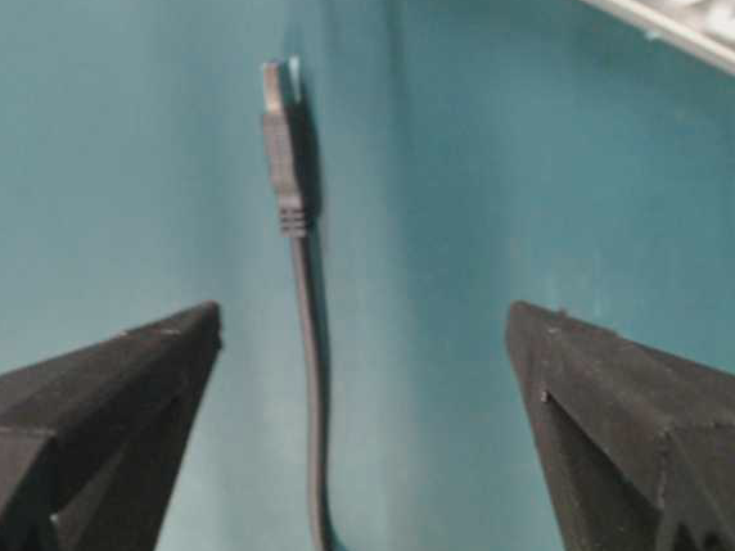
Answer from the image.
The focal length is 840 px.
[request] Would you say the spot at pixel (296,411) sits under 14 centimetres away from the camera? Answer yes or no.
[reply] No
[request] Say the depth of the spot at pixel (562,211). Report lengths in centimetres. Round it. Don't use digits.
[reply] Twenty-four centimetres
[request] The spot at pixel (117,262) to the spot at pixel (235,362), how far? Report lengths in centimetres. Round it. Don't use digits.
[reply] Five centimetres
[request] I'd like the distance from the camera to the spot at pixel (382,472). Report lengths in centimetres. Round it. Don't use digits.
[reply] Twenty-seven centimetres
[request] Where along the depth axis is the spot at pixel (32,315), counting from the camera? Report lengths in centimetres. Round it. Don't use digits.
[reply] Twenty-six centimetres
